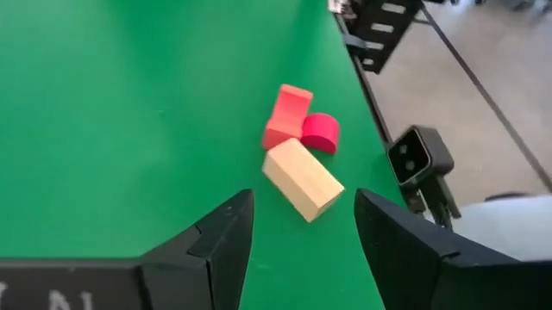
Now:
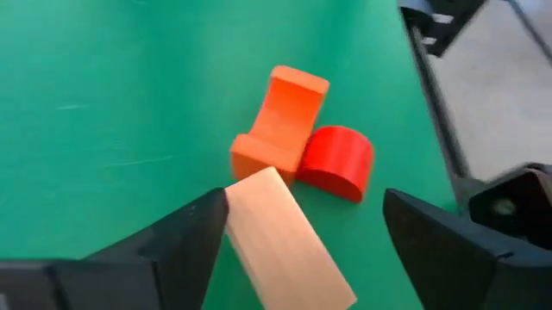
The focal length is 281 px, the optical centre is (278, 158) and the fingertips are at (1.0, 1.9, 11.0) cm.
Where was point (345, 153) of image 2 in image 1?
[325, 127]
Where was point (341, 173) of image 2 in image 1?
[325, 136]
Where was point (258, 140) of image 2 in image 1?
[278, 122]
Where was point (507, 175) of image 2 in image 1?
[403, 134]
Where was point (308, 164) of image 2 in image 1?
[306, 132]
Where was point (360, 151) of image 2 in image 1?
[332, 125]
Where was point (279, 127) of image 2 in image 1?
[288, 116]
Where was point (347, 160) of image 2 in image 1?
[327, 130]
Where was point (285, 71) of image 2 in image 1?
[288, 88]
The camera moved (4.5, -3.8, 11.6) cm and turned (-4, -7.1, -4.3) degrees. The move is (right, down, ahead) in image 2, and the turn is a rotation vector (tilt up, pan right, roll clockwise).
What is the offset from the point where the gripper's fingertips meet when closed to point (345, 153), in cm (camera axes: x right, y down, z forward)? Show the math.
Match in image 1: (325, 127)
Lens distortion: small
Corrected for the turn = (325, 127) rotated by (4, 7.1, 4.3) degrees = (365, 111)
Parallax in y = 111 - 153 = -42 px
Pixels from centre = 111 - 158 = -47 px
Depth = (focal length * move down - pixels from centre * move ahead) / parallax = (281 * (-3.8) - (-47) * 11.6) / (-42) = (-1067.8 - (-545.2)) / (-42) = -522.6 / (-42) = 12.4 cm
Right of the camera = (x - centre x) * depth / focal length = (345 - 278) * 12.4 / 281 = 3.0 cm
Down from the camera = (y - centre y) * depth / focal length = (153 - 158) * 12.4 / 281 = -0.2 cm
Offset = (right, down, depth) - fingertips = (3.0, -0.2, 12.4) - (1.0, 1.9, 11.0) = (2.0, -2.1, 1.4) cm
Would closing now pinch that exact spot? no
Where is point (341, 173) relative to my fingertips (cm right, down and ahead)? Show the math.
Match in image 1: (325, 136)
Lens distortion: small
Corrected for the turn = (325, 136) rotated by (4, 7.1, 4.3) degrees = (365, 120)
Parallax in y = 120 - 173 = -53 px
Pixels from centre = 120 - 158 = -38 px
Depth = (focal length * move down - pixels from centre * move ahead) / parallax = (281 * (-3.8) - (-38) * 11.6) / (-53) = (-1067.8 - (-440.8)) / (-53) = -627 / (-53) = 11.8 cm
Right of the camera = (x - centre x) * depth / focal length = (341 - 278) * 11.8 / 281 = 2.6 cm
Down from the camera = (y - centre y) * depth / focal length = (173 - 158) * 11.8 / 281 = 0.6 cm
Offset = (right, down, depth) - fingertips = (2.6, 0.6, 11.8) - (1.0, 1.9, 11.0) = (1.6, -1.3, 0.8) cm
Would closing now pinch that exact spot? maybe
